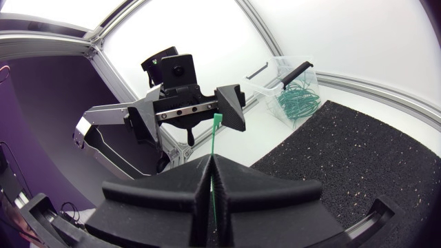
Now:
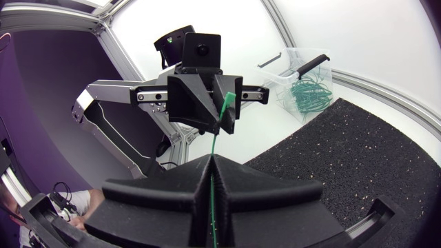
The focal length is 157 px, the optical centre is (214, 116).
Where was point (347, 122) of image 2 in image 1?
[336, 123]
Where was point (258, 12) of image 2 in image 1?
[243, 24]
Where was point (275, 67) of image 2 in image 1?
[263, 77]
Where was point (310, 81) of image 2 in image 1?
[297, 87]
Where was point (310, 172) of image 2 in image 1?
[302, 175]
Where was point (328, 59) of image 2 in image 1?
[311, 66]
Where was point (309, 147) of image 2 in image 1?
[300, 151]
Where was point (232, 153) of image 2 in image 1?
hidden
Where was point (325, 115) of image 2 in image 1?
[314, 119]
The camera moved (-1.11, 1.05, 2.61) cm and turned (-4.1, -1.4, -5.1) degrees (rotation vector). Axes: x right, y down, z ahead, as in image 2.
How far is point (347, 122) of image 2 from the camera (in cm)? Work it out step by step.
In image 1: (336, 123)
Lens distortion: too large to triangulate
Depth by eye ≈ 29.9 cm
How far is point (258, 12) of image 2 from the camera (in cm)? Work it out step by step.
In image 1: (243, 24)
Lens distortion: too large to triangulate
Depth by eye ≈ 60.3 cm
